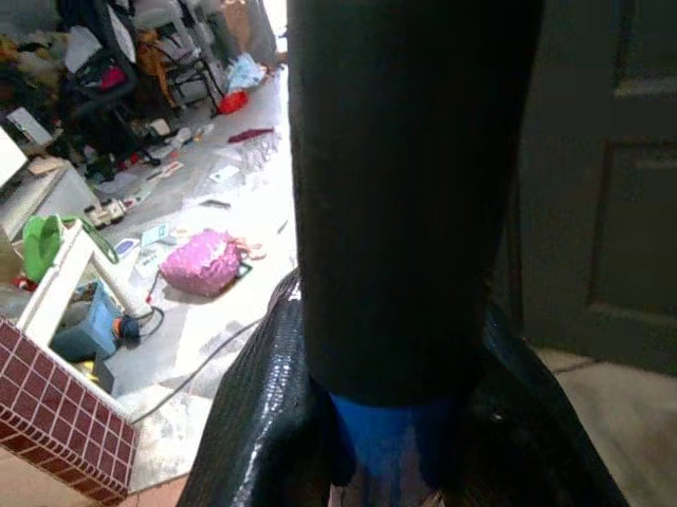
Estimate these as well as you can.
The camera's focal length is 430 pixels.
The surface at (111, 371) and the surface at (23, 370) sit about 0.483 m from each other.
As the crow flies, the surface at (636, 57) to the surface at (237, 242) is 1.245 m.
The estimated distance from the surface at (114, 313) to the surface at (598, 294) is 1.397 m.
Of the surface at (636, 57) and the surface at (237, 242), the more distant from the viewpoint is the surface at (237, 242).
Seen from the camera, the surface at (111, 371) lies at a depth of 1.320 m.
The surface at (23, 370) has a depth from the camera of 0.861 m.
